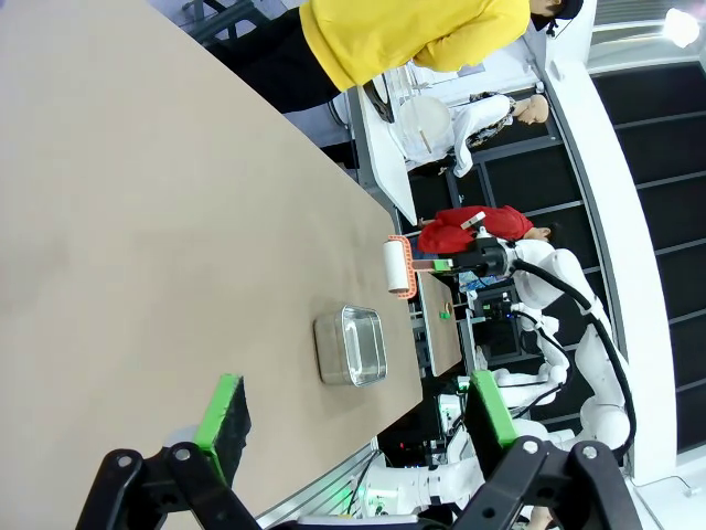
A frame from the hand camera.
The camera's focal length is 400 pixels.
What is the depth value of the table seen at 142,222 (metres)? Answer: 0.33 m
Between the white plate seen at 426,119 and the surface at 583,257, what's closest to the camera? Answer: The white plate seen at 426,119
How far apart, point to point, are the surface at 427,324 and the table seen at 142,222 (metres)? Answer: 1.88 m
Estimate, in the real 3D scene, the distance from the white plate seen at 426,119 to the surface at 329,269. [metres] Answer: 1.28 m
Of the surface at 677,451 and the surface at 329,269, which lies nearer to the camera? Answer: The surface at 329,269
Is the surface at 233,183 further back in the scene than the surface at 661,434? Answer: Nope
